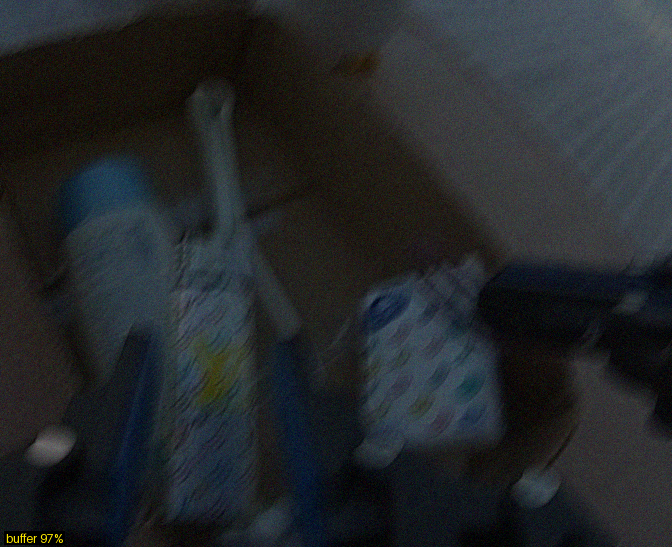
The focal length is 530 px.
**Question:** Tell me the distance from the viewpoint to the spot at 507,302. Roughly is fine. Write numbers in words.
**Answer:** fifteen centimetres

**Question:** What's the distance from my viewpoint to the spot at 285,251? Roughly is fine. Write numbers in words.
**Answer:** twenty-six centimetres

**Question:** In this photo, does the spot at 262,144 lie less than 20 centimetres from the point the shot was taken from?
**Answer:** no

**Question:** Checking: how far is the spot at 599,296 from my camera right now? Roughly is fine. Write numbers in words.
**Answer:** fourteen centimetres

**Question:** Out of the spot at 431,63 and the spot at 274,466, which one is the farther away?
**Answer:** the spot at 431,63

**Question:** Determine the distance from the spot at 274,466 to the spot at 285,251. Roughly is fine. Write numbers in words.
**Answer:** ten centimetres

